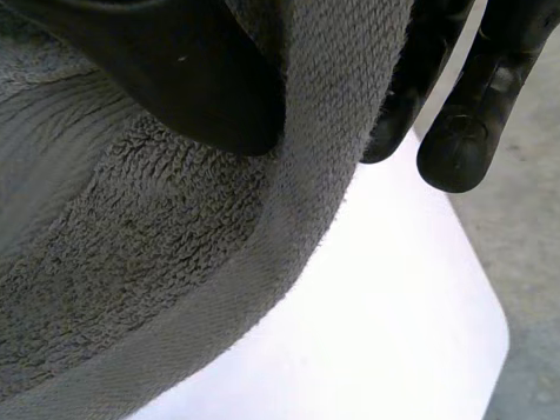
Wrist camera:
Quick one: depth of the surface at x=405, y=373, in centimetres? Estimated at 42.5 centimetres.
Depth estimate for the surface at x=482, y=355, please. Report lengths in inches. The camera is 21.5 inches from the surface at x=482, y=355.
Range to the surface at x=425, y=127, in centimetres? Approximately 61.7 centimetres.
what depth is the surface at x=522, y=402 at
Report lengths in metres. 0.661 metres.
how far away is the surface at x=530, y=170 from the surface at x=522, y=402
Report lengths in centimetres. Approximately 35.0 centimetres.
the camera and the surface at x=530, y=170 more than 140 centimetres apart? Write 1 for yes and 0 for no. 0
